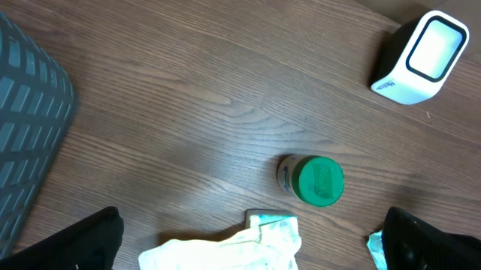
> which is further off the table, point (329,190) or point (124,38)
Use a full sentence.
Of point (329,190) and point (124,38), point (329,190) is higher.
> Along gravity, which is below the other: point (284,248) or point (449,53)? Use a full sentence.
Of point (284,248) and point (449,53), point (284,248) is lower.
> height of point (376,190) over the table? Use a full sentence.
Point (376,190) is 0 cm above the table.
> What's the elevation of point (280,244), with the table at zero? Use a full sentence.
Measured up from the table, point (280,244) is at 4 cm.
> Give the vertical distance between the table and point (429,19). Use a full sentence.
Point (429,19) is 9 cm above the table.
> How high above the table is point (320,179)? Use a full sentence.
Measured up from the table, point (320,179) is at 9 cm.
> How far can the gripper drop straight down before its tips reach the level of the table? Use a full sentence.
To bring its tips level with the table, the hand must descend 28 cm.
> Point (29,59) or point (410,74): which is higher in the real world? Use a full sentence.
Of point (29,59) and point (410,74), point (29,59) is higher.
